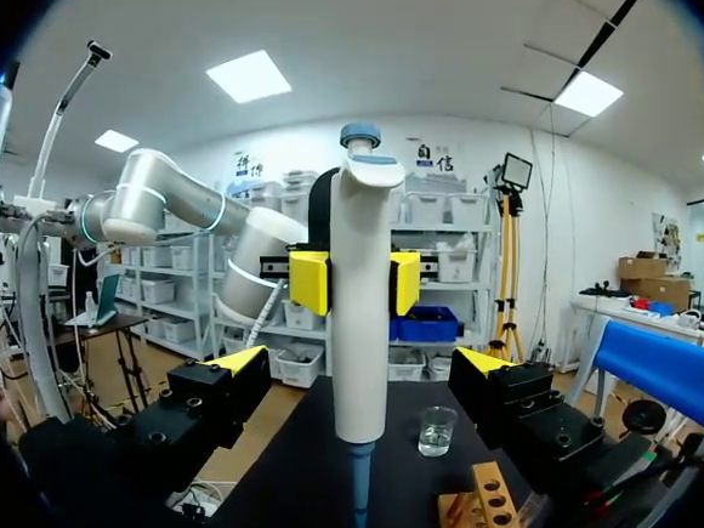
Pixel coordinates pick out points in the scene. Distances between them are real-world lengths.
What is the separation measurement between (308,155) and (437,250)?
5.474 ft

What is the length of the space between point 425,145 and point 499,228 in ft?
3.884

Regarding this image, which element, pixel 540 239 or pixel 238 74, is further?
pixel 540 239

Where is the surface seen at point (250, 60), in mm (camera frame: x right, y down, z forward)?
(-805, -1564, 1391)

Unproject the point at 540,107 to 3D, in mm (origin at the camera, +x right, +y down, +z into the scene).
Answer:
(1835, -1540, 1637)

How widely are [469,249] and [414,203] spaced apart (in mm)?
520

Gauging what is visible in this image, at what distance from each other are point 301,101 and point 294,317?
202.1 cm

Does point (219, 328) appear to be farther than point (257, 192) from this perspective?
Yes

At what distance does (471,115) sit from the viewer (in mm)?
2133

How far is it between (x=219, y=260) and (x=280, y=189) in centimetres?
99.2

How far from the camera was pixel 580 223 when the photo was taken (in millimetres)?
1954

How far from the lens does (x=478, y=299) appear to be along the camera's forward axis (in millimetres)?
2056

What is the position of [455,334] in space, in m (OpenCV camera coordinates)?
(0.726, 0.499, 1.652)

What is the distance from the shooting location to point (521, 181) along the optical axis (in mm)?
1424

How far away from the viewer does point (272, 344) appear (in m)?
2.176

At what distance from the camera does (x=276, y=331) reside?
1.976m

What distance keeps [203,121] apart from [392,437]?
3.233 meters

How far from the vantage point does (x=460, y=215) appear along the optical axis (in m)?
1.719

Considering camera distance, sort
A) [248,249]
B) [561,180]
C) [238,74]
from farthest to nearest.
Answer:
[561,180], [238,74], [248,249]

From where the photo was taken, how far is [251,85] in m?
1.735

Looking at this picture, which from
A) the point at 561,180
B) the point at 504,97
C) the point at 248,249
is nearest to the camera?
the point at 248,249

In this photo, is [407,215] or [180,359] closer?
[407,215]

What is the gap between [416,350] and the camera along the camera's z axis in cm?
209.3
